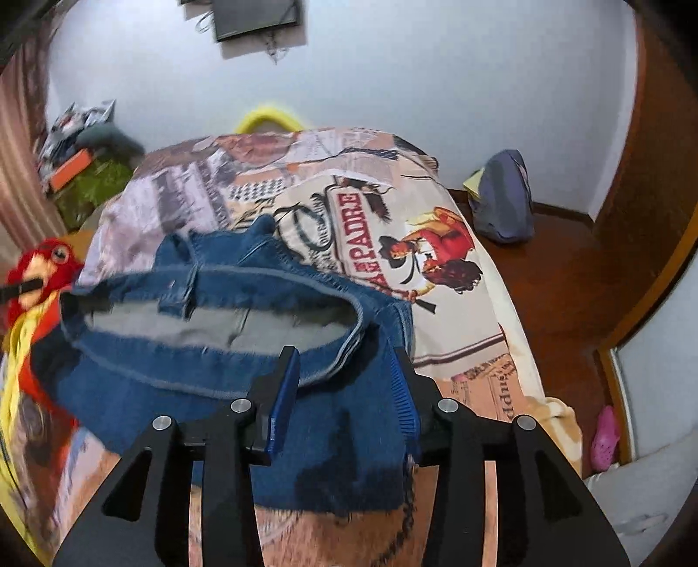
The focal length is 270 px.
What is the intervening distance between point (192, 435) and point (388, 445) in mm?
149

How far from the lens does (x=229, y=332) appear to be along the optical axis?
0.773ft

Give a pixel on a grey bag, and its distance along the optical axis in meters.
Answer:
[502, 201], 1.046 meters

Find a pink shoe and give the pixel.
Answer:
(604, 435)

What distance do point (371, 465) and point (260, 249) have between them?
238 mm

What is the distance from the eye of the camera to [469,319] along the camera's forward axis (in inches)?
11.86

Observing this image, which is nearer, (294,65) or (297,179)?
(297,179)

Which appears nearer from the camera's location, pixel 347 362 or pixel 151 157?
pixel 347 362

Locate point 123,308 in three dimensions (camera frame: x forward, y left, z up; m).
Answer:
(0.255, 0.271, -0.025)

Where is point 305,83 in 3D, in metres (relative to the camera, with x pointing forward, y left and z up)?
(0.962, 0.164, 0.937)

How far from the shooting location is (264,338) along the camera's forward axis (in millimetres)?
232

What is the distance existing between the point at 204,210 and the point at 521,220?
4.161 ft

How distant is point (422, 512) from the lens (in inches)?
6.18

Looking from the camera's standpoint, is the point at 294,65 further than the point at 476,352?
Yes

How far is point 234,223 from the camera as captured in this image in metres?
0.457

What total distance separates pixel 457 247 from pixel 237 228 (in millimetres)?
359

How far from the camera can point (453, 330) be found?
0.963 feet

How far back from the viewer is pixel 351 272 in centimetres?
35.5

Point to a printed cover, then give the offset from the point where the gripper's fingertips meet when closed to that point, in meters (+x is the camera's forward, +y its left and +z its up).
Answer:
[436, 244], offset (0.259, -0.145, 0.103)

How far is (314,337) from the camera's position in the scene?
229mm
